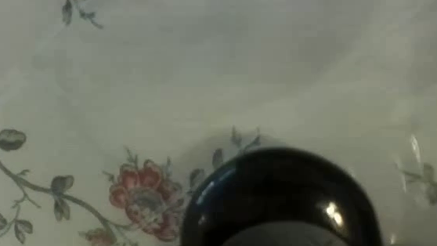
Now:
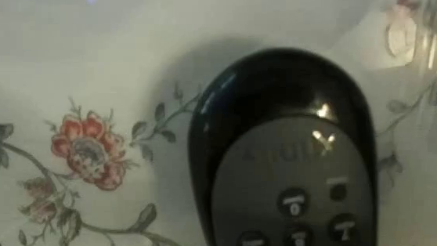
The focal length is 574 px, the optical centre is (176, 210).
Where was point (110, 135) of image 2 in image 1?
[168, 183]
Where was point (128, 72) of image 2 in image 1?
[183, 119]
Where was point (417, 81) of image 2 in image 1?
out of view
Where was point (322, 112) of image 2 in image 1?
moved
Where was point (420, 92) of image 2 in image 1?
out of view
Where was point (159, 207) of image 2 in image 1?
out of view
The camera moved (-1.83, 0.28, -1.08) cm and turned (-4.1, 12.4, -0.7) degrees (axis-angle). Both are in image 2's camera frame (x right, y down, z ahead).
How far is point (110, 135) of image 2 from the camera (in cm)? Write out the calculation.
In image 1: (168, 183)
Lens distortion: small
With the camera's turn undone = (168, 183) rotated by (4.1, -12.4, 0.7) degrees = (42, 139)
Disparity in x = 42 - 110 = -68 px
Pixels from centre = 42 - 176 = -134 px
Depth = (focal length * move right - pixels from centre * move ahead) / disparity = (574 * (-1.83) - (-134) * (-1.08)) / (-68) = (-1050.42 - 144.72) / (-68) = -1195.14 / (-68) = 17.6 cm
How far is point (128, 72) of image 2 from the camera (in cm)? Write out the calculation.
In image 1: (183, 119)
Lens distortion: small
With the camera's turn undone = (183, 119) rotated by (4.1, -12.4, 0.7) degrees = (58, 73)
Disparity in x = 58 - 128 = -70 px
Pixels from centre = 58 - 176 = -118 px
Depth = (focal length * move right - pixels from centre * move ahead) / disparity = (574 * (-1.83) - (-118) * (-1.08)) / (-70) = (-1050.42 - 127.44) / (-70) = -1177.86 / (-70) = 16.8 cm
